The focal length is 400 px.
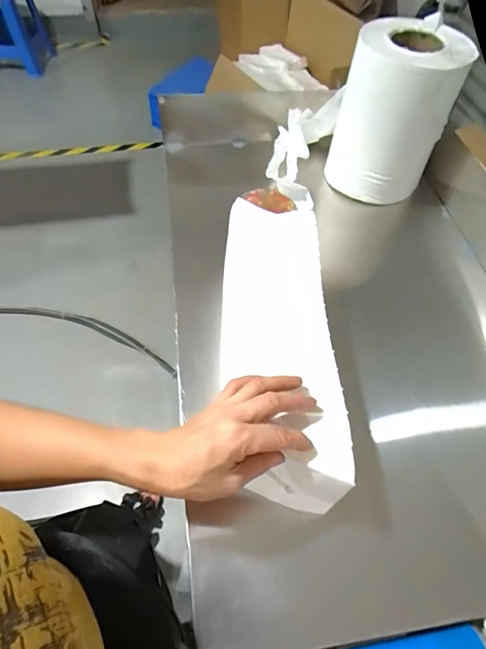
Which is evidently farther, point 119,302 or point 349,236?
point 119,302

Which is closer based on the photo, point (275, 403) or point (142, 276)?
point (275, 403)

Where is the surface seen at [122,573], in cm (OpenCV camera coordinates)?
(-11.2, 23.1, 37.4)

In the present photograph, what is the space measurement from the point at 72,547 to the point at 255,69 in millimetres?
2301

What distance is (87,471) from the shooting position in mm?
321

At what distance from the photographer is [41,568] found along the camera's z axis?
23.7 centimetres

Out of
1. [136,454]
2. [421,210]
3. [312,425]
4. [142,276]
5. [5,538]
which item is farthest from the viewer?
[142,276]

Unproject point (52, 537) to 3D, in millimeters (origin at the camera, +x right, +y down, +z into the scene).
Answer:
(-173, 193, 364)

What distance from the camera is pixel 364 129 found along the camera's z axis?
2.063ft

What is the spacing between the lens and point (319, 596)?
0.405m

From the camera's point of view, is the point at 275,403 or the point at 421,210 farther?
the point at 421,210

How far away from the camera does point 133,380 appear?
4.905 ft

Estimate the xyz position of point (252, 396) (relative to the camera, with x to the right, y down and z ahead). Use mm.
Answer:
(8, 62, 347)

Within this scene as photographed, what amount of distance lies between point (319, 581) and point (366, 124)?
0.622 meters

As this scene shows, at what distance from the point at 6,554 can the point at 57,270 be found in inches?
71.92

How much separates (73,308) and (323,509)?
5.705ft

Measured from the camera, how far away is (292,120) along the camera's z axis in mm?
742

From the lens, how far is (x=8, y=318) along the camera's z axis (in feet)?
5.173

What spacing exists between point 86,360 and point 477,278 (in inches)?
51.00

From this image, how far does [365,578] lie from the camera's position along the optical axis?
1.347ft

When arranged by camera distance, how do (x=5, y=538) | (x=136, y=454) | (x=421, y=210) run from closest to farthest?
(x=5, y=538) < (x=136, y=454) < (x=421, y=210)

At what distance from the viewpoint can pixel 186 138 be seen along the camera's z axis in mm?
776

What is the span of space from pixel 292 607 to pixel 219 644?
7.7cm
